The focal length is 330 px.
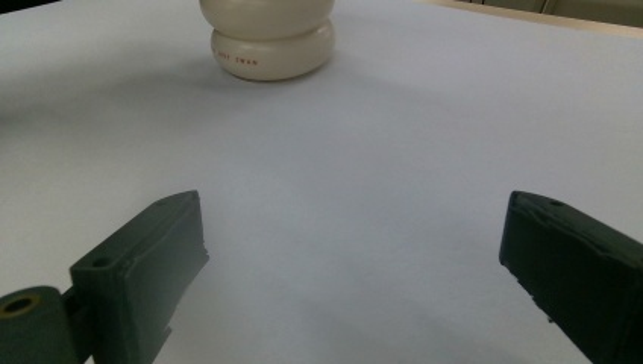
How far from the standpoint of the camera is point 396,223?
154 millimetres

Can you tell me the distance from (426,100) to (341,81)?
6.6 cm

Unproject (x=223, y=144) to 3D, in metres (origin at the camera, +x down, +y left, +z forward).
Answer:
(-0.022, 0.060, 0.203)

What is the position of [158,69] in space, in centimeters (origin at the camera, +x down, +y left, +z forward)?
(-9.7, 14.1, 28.4)

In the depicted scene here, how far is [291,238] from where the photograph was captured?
0.495ft

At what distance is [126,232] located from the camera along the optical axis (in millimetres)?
68

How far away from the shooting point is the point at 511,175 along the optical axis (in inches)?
6.83

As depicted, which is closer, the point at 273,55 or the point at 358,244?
the point at 358,244

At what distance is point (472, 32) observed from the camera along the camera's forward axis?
31.2 centimetres

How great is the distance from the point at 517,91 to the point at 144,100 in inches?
10.76

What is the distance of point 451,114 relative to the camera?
216mm

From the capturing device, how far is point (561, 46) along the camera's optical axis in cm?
28.5

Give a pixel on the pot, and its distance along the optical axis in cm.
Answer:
(269,37), 23.0 cm

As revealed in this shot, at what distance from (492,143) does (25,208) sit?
260 mm

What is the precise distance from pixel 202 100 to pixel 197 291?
0.507 ft

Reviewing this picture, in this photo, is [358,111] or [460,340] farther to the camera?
[358,111]

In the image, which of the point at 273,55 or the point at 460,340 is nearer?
the point at 460,340

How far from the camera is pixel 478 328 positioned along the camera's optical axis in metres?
0.119
